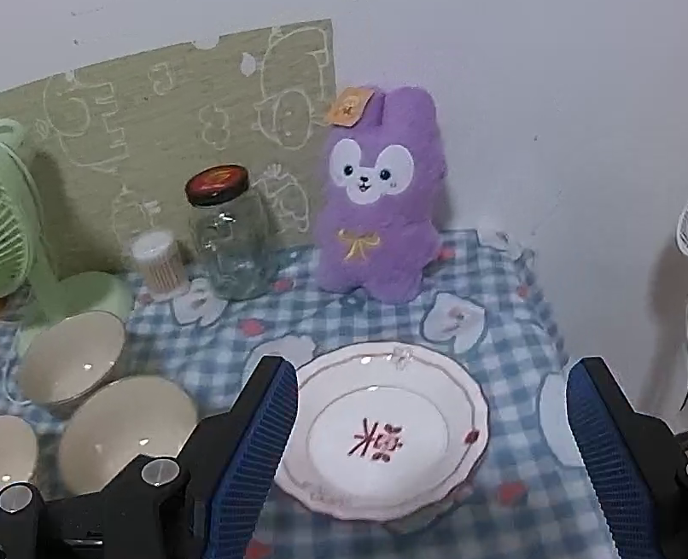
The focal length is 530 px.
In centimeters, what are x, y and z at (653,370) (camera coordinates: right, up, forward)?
(55.7, -18.0, 83.5)

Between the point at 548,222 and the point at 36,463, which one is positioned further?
the point at 548,222

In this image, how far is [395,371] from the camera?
17.87 inches

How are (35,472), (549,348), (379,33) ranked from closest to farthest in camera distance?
(35,472) → (549,348) → (379,33)

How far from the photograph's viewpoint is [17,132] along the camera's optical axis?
50.4 centimetres

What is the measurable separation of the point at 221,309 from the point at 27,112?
35.9 cm

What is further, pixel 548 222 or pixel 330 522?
pixel 548 222

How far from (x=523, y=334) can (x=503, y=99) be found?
10.77 inches

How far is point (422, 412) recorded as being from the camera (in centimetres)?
42.6

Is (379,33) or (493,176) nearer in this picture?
(379,33)

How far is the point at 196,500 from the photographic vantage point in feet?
0.248

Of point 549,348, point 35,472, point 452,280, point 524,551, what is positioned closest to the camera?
point 524,551

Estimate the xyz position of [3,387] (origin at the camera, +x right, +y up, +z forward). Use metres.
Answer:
(-0.413, -0.136, 0.528)

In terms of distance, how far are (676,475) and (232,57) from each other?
1.872 ft

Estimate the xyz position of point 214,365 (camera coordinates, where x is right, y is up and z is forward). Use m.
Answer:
(-0.133, -0.088, 0.521)

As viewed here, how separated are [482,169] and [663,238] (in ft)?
1.035

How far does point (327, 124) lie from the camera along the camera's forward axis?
58.0 centimetres

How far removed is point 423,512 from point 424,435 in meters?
0.069

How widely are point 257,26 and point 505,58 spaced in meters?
0.278

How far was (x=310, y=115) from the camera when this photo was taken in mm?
575

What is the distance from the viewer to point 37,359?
0.467m

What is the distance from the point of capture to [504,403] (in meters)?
0.427

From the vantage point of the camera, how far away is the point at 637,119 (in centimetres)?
56.5
